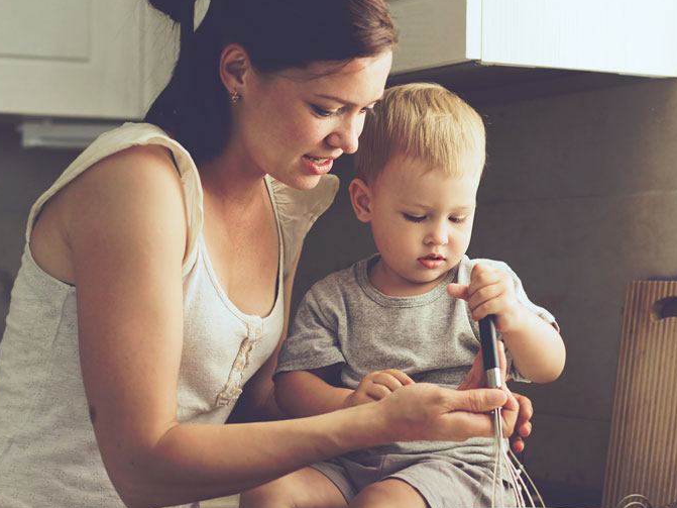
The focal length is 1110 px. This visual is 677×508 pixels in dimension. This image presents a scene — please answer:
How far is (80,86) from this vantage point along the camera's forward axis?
6.94ft

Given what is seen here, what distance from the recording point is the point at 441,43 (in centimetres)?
138

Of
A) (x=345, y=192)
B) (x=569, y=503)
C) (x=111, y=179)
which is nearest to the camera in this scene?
(x=111, y=179)

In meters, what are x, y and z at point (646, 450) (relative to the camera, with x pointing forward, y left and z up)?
(1.40, -0.40, -0.25)

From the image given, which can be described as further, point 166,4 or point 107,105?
point 107,105

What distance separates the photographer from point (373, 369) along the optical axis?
51.2 inches

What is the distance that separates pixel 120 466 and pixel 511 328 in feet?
1.44

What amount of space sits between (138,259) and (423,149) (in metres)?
0.40

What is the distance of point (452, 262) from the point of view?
51.8 inches

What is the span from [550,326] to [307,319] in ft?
0.98

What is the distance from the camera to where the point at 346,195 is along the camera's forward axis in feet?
6.82

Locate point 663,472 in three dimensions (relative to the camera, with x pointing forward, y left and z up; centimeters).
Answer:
(137, -41, -27)

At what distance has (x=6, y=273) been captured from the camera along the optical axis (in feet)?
8.04

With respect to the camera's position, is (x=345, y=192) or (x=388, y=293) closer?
(x=388, y=293)

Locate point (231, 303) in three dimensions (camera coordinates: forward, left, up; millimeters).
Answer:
(1175, 113, -52)

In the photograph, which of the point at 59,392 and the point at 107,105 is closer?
the point at 59,392

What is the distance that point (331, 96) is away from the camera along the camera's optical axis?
1.12m

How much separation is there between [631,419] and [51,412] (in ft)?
2.44

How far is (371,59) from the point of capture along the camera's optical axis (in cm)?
113

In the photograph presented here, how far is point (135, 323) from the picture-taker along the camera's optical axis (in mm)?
996

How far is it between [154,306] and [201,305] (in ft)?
0.44

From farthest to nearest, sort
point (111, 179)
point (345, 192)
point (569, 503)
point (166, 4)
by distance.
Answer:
1. point (345, 192)
2. point (569, 503)
3. point (166, 4)
4. point (111, 179)

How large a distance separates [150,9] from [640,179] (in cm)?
105
